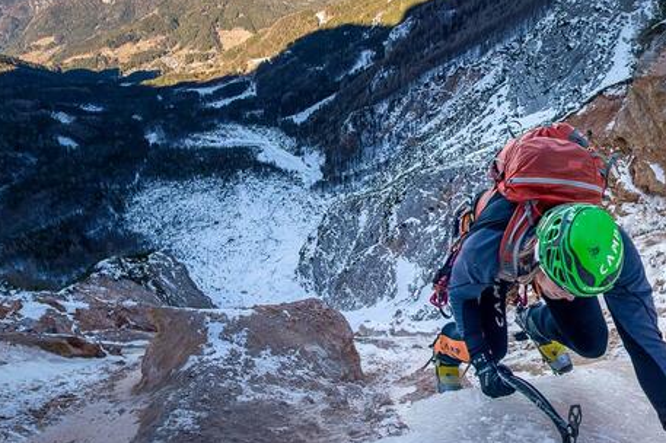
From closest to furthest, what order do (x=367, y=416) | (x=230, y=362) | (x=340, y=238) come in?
(x=367, y=416), (x=230, y=362), (x=340, y=238)

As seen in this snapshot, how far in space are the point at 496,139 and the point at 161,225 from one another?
4641 centimetres

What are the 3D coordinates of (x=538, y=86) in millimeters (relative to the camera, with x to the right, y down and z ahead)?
(13435, -8791, 35273)

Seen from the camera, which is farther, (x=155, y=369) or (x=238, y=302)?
(x=238, y=302)

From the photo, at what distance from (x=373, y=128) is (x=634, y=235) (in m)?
59.8

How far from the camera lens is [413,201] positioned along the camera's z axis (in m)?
29.2

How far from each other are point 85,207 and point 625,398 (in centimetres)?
8036

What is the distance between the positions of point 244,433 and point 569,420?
2713 mm

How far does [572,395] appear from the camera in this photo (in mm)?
3784

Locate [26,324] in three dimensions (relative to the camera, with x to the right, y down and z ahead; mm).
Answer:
(-7703, 2661, 15522)

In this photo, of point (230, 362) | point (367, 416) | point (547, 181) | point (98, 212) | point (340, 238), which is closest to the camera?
point (547, 181)

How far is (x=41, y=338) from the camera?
1176cm

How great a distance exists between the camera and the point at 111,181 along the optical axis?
8480 centimetres

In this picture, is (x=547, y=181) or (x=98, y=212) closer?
(x=547, y=181)

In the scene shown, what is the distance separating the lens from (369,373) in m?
10.2

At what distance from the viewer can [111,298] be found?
2550 cm

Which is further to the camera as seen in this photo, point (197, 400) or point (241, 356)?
point (241, 356)

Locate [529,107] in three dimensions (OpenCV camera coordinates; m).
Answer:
(12.60, -7.31, 34.59)

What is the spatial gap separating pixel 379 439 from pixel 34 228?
8032 centimetres

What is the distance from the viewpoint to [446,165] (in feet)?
99.8

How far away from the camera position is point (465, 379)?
5.82 meters

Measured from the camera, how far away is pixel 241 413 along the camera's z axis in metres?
5.28

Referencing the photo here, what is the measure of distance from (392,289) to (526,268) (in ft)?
79.6
